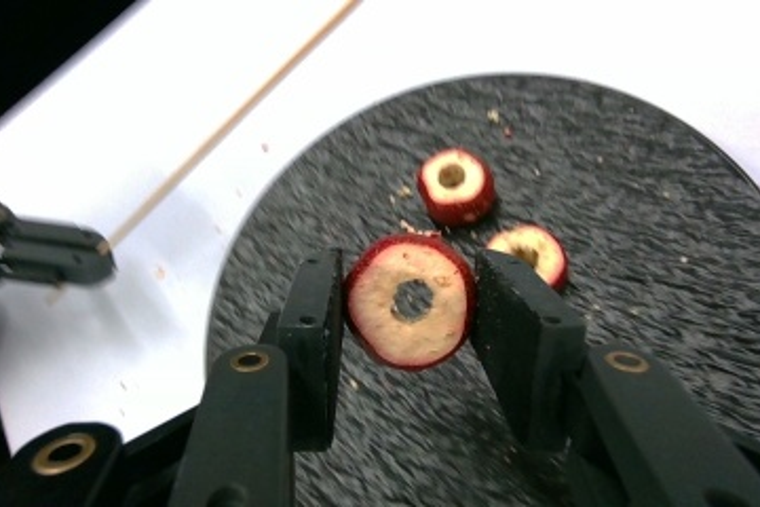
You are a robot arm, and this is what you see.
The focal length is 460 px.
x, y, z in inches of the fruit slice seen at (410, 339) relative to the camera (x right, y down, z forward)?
0.3, 0.6, 3.2
